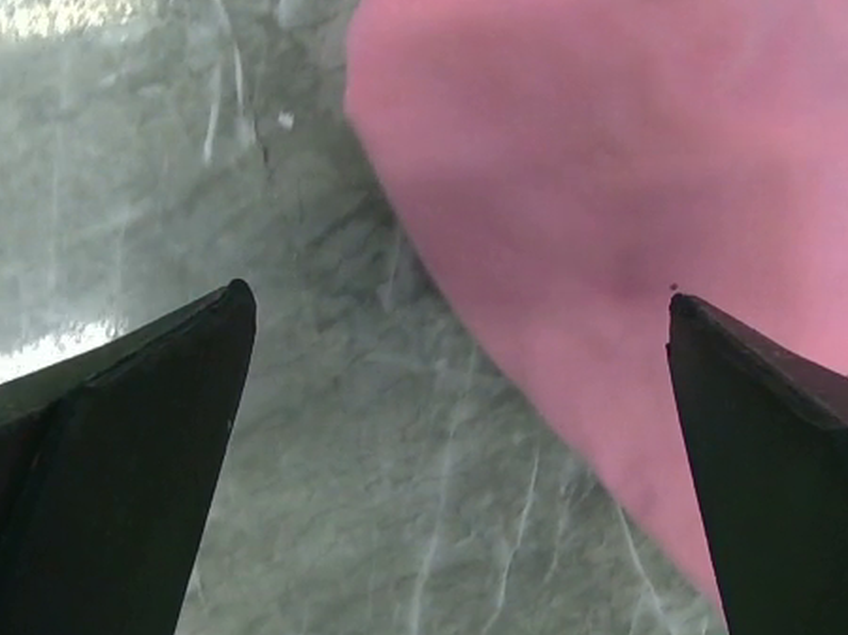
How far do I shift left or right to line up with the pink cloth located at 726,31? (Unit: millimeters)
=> 70 mm right
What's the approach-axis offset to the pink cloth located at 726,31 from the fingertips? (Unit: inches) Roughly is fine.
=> 3 in
